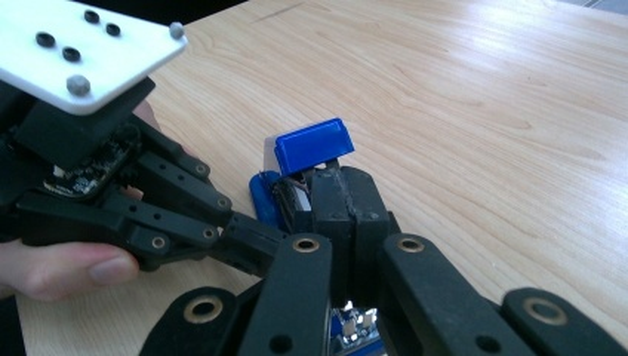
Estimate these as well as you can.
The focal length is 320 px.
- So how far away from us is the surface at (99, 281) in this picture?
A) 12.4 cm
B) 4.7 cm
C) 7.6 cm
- A) 12.4 cm
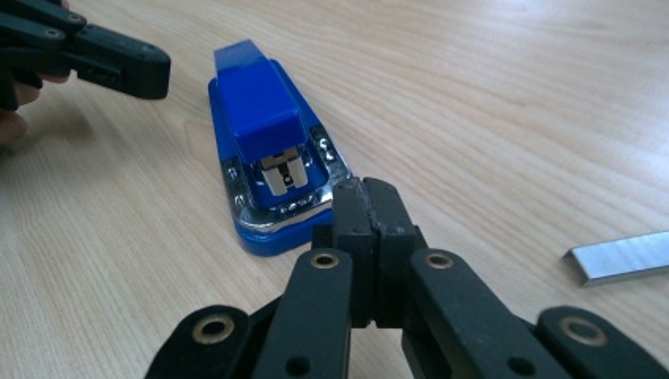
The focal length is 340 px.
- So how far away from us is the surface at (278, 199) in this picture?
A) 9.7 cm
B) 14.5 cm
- B) 14.5 cm
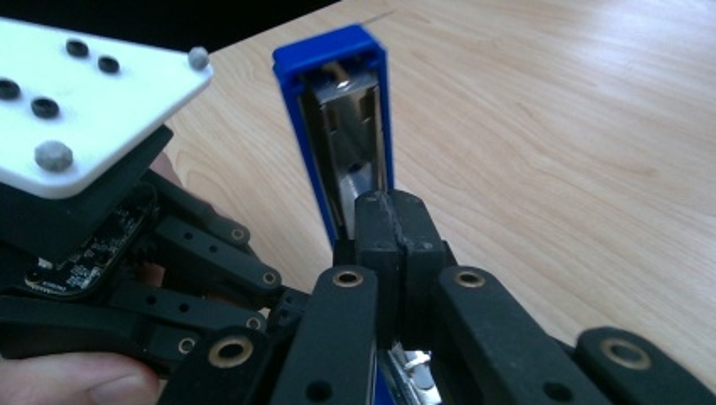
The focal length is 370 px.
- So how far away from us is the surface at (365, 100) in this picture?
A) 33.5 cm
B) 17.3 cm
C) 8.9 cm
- C) 8.9 cm
